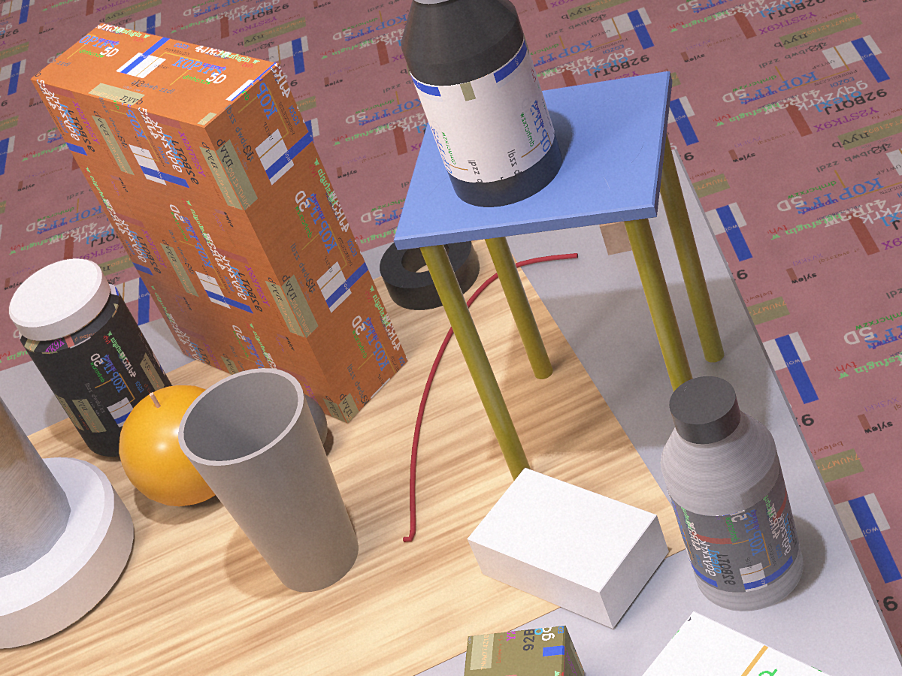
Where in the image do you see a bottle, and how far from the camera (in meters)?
(730, 499), 0.731 meters

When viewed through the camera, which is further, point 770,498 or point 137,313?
point 137,313

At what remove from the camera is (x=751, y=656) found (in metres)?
0.55

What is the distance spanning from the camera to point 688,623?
565 mm

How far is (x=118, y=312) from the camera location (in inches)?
37.75

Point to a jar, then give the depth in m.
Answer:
(86,348), 0.946 m

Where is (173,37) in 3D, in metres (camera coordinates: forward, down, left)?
(2.920, -0.542, 0.500)

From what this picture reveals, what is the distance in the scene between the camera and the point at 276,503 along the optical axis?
0.82 m

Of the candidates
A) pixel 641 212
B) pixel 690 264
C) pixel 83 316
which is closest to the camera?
pixel 641 212

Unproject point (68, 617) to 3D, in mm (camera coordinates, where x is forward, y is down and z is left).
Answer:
(906, 156, 213)

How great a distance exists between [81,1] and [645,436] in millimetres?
2504

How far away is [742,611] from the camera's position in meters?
0.79

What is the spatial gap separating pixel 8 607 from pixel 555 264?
0.39 metres

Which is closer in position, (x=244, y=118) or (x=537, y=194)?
(x=537, y=194)

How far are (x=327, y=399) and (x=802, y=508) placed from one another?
29.3 cm

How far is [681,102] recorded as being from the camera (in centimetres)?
230.6

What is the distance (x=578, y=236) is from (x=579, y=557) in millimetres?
294

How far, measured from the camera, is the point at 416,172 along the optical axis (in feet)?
2.64

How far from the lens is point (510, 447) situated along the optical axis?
86.6 centimetres
